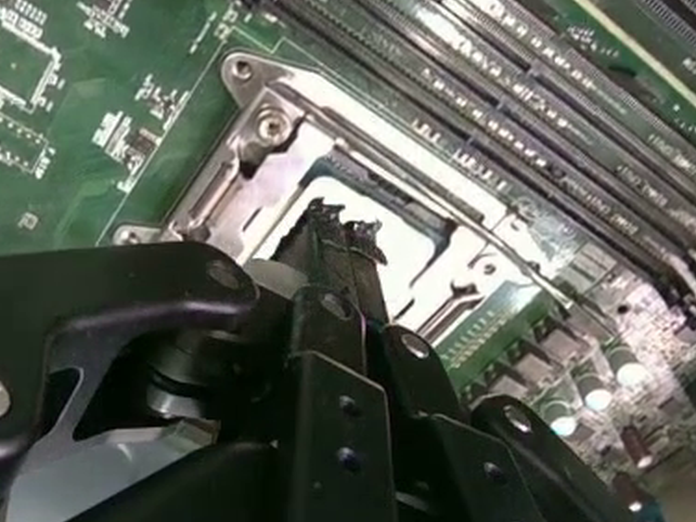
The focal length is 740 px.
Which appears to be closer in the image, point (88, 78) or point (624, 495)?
point (88, 78)

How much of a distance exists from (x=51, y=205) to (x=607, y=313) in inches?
6.20

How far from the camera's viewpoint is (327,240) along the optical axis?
15.2 centimetres

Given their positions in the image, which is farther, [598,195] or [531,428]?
[598,195]

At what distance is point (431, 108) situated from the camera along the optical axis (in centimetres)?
17.9

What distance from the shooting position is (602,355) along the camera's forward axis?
0.738ft

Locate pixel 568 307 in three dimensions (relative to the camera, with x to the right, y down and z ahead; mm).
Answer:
(61, 13, 211)

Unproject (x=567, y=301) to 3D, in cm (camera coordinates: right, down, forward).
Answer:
(6.1, 1.2, 21.3)

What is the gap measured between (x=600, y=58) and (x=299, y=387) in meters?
0.110

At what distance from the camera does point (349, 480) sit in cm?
7.8

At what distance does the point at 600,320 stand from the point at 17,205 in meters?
0.162

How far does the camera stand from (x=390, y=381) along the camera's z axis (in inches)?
4.54

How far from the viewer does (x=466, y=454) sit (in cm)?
9.5

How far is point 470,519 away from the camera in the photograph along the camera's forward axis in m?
0.083

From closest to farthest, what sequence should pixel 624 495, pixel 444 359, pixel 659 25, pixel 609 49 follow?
1. pixel 609 49
2. pixel 659 25
3. pixel 444 359
4. pixel 624 495

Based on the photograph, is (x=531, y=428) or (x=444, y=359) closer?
(x=531, y=428)

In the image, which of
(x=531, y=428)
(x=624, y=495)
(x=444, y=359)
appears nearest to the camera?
(x=531, y=428)

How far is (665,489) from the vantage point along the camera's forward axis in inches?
9.63

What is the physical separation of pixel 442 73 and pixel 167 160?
70 mm

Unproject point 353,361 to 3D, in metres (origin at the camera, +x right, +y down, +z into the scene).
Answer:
(0.001, 0.015, 0.111)

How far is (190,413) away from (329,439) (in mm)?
31

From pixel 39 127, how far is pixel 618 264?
156 mm

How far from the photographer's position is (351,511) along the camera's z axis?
0.242 ft
